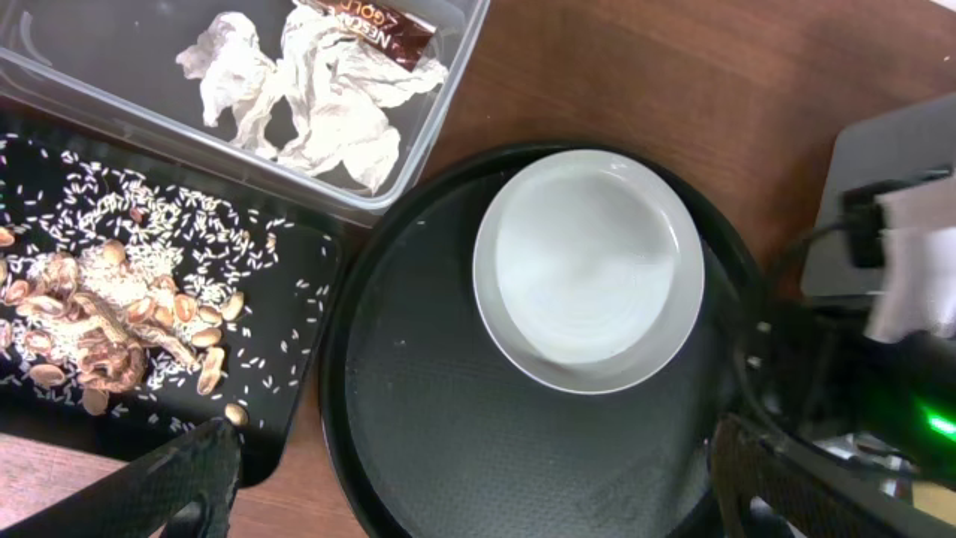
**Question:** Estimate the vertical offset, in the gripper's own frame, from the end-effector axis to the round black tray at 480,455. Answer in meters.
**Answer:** down 0.217

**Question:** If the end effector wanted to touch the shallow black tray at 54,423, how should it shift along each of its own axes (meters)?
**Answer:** left 0.281 / down 0.159 / forward 0.169

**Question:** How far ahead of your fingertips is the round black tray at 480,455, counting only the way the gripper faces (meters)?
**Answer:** 0.199

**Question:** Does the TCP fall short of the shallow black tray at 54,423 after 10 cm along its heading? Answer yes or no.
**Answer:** Yes.

